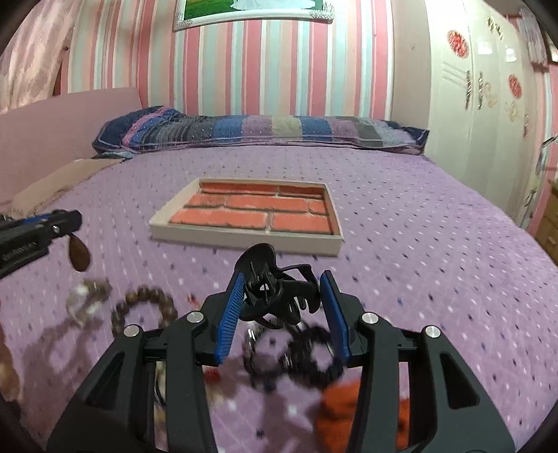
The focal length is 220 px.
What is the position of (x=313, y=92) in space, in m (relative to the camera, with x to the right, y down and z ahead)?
(0.280, -1.077, 1.509)

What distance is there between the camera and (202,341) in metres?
0.065

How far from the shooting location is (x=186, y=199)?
48.4 cm

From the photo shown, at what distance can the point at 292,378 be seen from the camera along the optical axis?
16.8 cm

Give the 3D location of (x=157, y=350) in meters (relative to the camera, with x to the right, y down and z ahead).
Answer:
(-0.042, 0.043, 0.058)

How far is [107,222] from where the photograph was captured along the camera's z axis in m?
0.401

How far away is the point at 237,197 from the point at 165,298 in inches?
13.03

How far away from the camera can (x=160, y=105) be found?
1.559 meters

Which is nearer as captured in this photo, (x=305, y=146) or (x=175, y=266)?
(x=175, y=266)

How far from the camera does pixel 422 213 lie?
1.517 feet

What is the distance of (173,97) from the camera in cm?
153.3

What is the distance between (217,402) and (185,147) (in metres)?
1.228

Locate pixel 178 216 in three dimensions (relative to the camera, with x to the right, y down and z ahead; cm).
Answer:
(-21.3, -2.1, 43.3)

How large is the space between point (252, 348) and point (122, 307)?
17.0 centimetres

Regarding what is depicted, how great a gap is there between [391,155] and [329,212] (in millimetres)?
881

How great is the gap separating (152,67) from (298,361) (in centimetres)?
230.5

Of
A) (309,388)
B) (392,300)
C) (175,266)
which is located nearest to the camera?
(309,388)

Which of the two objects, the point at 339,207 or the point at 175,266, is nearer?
the point at 175,266

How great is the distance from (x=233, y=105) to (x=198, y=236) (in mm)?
1626

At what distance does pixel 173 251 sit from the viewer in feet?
1.081

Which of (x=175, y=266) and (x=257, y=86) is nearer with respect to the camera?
(x=175, y=266)

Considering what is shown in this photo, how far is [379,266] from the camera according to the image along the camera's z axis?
309 mm

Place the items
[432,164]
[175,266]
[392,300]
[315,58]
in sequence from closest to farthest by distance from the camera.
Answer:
[392,300] < [175,266] < [432,164] < [315,58]
